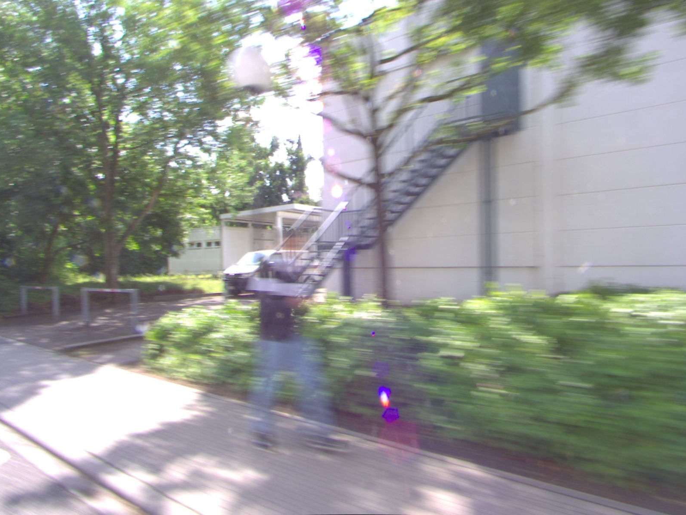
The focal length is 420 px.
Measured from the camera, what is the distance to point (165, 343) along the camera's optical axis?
6293 mm

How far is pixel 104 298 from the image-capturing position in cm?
1505

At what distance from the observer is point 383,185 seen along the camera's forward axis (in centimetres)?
688

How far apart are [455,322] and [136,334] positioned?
260 inches

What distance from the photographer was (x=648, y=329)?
4101mm

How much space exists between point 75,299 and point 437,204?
12.1m

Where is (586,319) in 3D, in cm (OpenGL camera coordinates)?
(247, -61, -419)

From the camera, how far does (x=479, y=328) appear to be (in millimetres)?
4254

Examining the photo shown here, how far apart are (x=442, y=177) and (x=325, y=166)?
4772mm

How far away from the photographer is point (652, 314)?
5.10 meters

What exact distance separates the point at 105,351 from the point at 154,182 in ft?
37.0

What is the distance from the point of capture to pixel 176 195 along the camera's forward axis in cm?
1638

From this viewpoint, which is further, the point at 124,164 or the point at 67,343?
the point at 124,164

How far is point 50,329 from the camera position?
9.98 meters

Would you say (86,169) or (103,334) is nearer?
(103,334)

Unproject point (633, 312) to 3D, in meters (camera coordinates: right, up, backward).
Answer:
(3.73, -0.68, -5.28)

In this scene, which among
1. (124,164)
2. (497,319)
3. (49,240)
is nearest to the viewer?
(497,319)

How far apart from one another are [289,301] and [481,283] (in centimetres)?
791

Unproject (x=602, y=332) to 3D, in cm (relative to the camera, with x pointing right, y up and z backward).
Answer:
(236, -66, -374)

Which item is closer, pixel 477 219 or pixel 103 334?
pixel 103 334

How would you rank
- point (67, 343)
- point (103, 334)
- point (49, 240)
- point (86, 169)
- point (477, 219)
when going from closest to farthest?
point (67, 343) < point (103, 334) < point (477, 219) < point (86, 169) < point (49, 240)

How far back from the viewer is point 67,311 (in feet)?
44.6

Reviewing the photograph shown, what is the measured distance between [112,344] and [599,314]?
7783 mm
